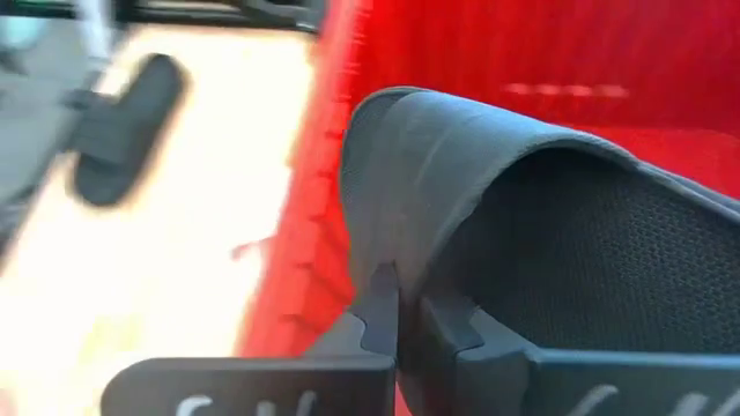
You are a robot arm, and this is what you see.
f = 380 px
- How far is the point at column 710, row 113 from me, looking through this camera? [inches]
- 16in
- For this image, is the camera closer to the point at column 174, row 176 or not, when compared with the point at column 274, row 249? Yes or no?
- no
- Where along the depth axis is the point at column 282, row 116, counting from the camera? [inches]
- 21in
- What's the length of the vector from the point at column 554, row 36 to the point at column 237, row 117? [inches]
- 16in
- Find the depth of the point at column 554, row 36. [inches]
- 14in
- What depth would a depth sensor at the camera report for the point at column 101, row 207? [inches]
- 19in
